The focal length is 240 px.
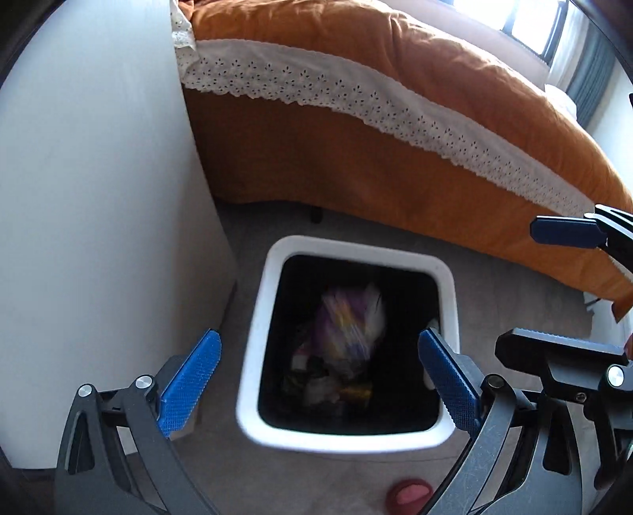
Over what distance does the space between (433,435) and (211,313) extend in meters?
0.361

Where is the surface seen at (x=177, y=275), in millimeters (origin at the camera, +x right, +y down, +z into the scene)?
(-157, 10, 247)

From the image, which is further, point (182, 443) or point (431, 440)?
point (182, 443)

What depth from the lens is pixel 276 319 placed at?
249mm

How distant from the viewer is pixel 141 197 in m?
0.157

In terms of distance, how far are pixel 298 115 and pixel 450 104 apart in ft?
0.708

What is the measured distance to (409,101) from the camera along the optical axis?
25.1cm

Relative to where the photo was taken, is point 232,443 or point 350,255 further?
point 232,443

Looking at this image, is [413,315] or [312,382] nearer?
[413,315]

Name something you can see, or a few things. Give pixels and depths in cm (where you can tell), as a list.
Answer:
- white square trash bin (253, 357): 19.8 cm
- orange cover (415, 131): 28.3 cm
- white nightstand (99, 218)

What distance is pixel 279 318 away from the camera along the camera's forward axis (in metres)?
0.269

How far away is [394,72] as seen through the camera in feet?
0.731

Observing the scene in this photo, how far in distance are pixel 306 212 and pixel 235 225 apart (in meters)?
0.194

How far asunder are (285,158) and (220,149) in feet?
0.398

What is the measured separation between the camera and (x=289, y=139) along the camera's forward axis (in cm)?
35.0

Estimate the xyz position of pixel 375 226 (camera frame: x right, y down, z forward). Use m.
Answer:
(0.166, -0.109, 0.654)

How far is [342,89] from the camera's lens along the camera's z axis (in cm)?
25.6

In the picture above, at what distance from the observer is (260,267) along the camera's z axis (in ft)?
1.870
